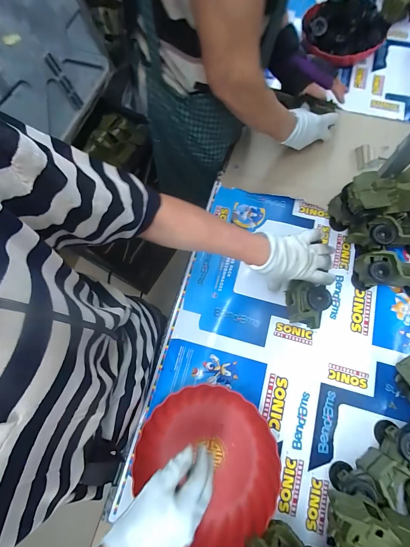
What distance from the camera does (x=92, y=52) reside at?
69.7 cm

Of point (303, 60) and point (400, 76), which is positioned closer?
point (303, 60)

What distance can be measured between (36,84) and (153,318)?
567mm

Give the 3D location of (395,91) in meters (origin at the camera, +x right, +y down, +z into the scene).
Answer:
(0.543, -0.517, 0.694)

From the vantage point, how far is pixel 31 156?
191mm

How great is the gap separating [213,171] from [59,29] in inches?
19.12

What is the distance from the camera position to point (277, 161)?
65.1cm

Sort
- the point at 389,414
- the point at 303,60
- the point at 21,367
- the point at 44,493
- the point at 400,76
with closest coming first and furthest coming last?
the point at 21,367 < the point at 44,493 < the point at 389,414 < the point at 303,60 < the point at 400,76

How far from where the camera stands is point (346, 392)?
495 millimetres

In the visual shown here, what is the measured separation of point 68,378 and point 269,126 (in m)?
0.522

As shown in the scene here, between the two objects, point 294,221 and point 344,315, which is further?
point 294,221

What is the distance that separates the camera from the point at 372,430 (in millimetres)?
474

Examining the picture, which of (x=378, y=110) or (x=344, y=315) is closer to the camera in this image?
(x=344, y=315)

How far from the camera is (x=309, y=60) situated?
575mm

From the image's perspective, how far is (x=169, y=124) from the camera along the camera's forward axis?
0.561 meters

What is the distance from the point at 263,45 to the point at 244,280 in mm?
425

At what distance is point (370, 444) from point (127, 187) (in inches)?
23.48

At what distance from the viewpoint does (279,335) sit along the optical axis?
53.4 centimetres

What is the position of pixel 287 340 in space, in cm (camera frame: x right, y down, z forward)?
(17.3, 13.7, 52.9)

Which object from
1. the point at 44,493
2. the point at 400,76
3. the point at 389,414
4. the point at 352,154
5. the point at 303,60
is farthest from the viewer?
the point at 400,76

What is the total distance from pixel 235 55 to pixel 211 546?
728mm

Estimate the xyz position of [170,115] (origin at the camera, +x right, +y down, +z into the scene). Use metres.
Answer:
(-0.070, -0.332, 0.538)

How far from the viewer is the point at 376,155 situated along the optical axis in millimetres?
611
